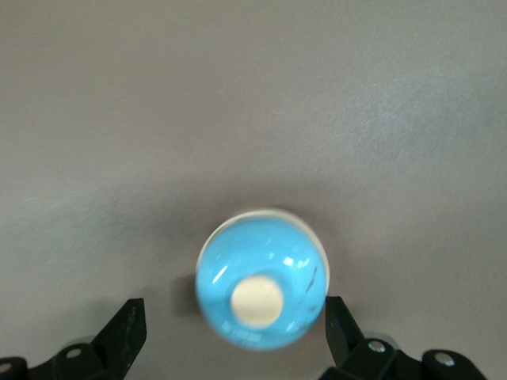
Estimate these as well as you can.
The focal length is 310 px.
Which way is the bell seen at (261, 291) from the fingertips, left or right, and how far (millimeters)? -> right: 13
